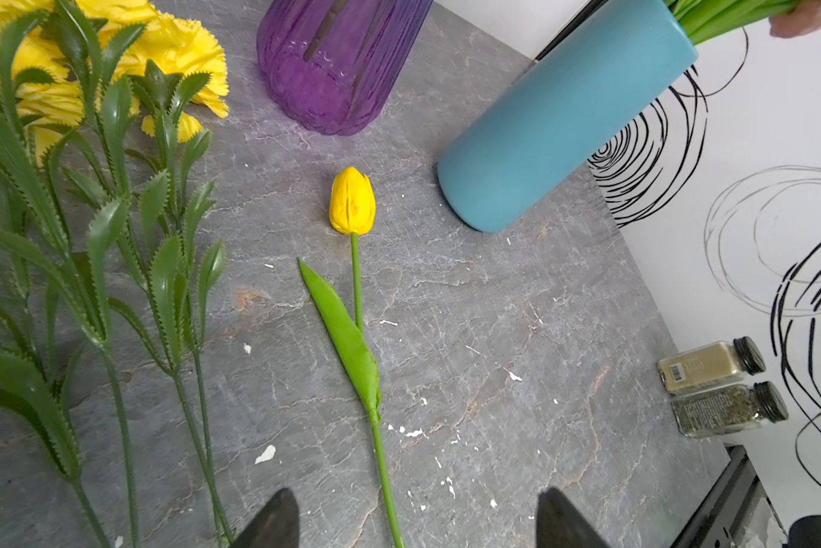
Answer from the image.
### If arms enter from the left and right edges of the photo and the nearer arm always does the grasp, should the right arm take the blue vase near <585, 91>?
yes

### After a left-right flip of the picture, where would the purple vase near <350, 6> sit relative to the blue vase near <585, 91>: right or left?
right

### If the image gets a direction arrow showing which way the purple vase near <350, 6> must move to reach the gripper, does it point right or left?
right

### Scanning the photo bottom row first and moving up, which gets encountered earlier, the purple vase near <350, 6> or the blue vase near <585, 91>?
the blue vase

